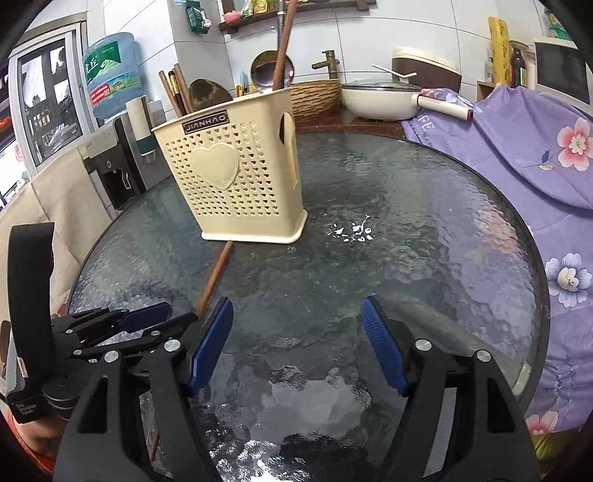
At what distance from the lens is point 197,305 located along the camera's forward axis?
202 mm

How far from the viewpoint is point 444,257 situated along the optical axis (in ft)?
0.646

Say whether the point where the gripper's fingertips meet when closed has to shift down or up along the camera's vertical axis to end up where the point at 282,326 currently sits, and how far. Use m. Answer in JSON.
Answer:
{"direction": "down", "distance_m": 0.034}

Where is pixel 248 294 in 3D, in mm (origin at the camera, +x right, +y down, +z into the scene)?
(-44, 51, 205)

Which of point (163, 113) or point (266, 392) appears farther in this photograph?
point (163, 113)

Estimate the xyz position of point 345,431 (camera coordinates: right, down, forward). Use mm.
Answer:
(31, 122, 104)

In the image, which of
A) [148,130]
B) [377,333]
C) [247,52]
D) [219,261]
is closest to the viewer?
[377,333]

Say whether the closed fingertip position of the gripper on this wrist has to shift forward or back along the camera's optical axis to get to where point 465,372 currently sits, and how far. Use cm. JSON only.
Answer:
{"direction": "back", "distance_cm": 7.3}

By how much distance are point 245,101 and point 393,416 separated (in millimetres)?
250

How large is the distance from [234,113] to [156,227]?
27.0cm

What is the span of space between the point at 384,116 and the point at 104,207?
1.282m

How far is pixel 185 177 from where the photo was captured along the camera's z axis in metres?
0.219

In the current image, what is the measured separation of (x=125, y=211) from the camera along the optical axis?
42.7cm

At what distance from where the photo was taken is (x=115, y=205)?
86.4 centimetres

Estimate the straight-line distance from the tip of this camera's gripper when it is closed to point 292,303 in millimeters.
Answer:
65

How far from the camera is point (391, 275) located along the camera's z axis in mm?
196

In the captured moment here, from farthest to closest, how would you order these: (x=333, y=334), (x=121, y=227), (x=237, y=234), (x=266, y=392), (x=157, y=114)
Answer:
(x=157, y=114)
(x=121, y=227)
(x=237, y=234)
(x=333, y=334)
(x=266, y=392)

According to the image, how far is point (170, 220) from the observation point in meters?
0.343

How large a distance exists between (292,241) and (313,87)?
634mm

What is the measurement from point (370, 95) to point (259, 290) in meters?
0.648

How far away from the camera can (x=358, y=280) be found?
19.9 cm

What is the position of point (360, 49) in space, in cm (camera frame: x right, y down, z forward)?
(29.4, -88.3, 75.4)

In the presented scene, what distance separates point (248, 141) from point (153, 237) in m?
0.243

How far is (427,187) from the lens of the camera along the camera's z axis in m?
0.302

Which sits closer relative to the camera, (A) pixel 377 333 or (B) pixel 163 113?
(A) pixel 377 333

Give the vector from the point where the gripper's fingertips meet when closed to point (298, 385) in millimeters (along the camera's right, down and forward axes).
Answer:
(0, 65, 6)

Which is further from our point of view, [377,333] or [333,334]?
[333,334]
